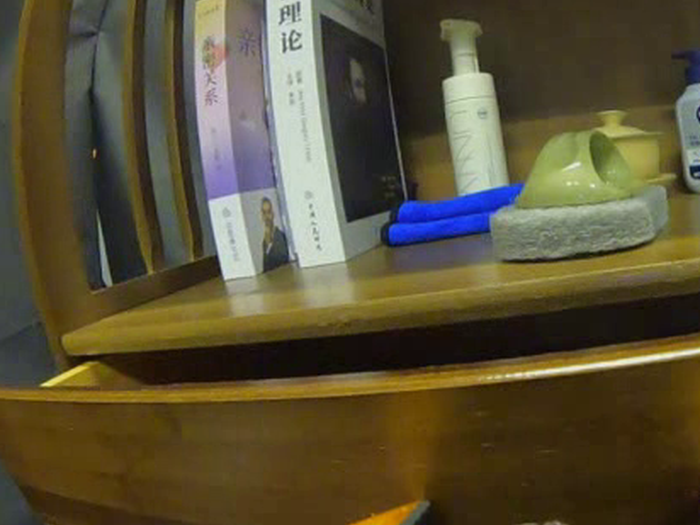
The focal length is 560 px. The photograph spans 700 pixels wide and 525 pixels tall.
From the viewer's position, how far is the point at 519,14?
0.48 metres

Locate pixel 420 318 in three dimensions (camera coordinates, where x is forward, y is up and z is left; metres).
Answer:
(0.200, -0.023, -0.025)

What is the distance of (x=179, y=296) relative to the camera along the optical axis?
14.23 inches

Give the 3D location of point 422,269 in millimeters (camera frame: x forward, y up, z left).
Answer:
(263, -4, -34)

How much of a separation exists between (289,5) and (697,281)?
328mm

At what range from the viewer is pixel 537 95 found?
488 mm

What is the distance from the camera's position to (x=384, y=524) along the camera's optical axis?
0.418ft

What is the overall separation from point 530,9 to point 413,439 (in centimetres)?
50.2

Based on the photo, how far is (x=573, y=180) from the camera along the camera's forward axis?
211 millimetres

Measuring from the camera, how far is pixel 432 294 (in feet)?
0.67

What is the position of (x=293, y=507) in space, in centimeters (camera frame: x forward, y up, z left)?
(15.3, -8.1, 2.3)

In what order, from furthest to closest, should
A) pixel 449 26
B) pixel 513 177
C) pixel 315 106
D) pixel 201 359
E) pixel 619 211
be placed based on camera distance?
pixel 513 177, pixel 449 26, pixel 315 106, pixel 201 359, pixel 619 211

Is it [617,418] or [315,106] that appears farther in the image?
[315,106]

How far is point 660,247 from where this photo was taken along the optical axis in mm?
196

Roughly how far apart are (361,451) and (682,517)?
87 mm

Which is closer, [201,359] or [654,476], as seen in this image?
[654,476]

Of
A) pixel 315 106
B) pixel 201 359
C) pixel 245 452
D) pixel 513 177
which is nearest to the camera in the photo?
pixel 245 452

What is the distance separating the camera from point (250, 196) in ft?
1.29

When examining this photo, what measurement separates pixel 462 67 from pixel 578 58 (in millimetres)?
132

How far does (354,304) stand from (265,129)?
244 millimetres

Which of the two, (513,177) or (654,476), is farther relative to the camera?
(513,177)

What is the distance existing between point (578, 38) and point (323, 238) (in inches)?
13.15

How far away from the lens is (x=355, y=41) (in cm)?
42.1
